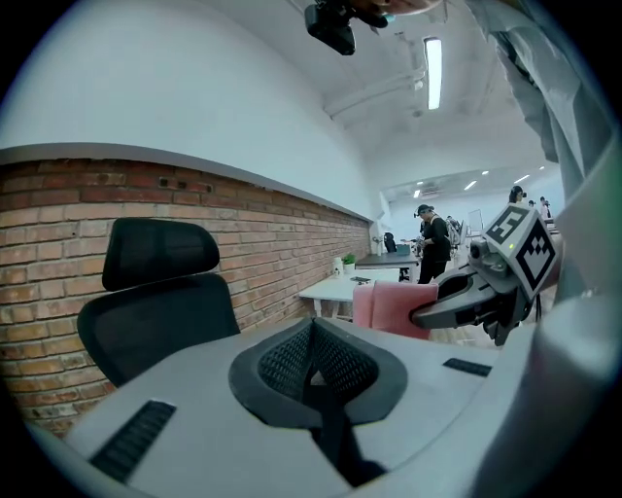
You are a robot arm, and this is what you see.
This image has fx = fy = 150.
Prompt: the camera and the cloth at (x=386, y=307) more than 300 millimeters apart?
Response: No

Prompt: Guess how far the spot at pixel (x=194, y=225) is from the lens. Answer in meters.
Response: Around 0.44 meters

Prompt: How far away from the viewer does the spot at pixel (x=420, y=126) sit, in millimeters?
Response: Around 2281 millimeters

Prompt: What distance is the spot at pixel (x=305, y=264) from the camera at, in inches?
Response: Around 47 inches

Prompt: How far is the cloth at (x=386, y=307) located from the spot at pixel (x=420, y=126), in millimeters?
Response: Around 4231 millimeters

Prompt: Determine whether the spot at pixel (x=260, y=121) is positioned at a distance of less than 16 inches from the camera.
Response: No

